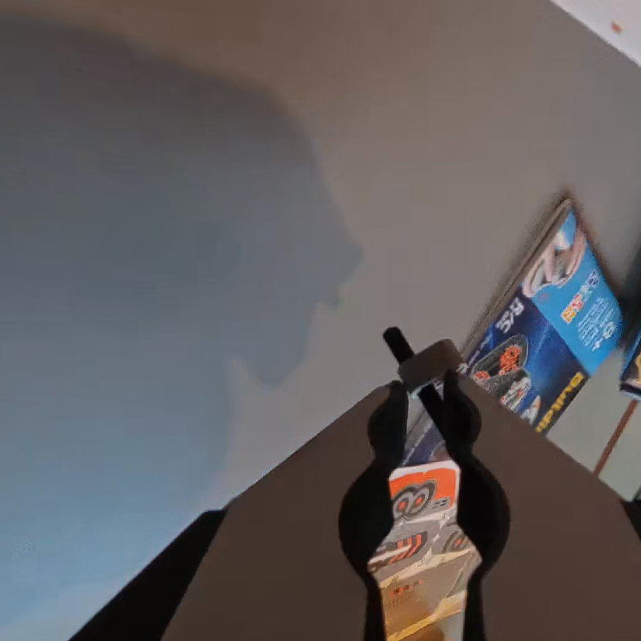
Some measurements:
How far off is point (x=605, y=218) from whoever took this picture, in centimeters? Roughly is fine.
27 cm

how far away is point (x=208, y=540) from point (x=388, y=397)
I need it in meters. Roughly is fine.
0.05 m

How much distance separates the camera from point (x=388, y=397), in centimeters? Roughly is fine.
12 cm

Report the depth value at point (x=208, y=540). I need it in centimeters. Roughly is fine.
9 cm

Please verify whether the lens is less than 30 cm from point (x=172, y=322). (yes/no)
yes

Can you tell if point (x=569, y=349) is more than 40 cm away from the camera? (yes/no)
no

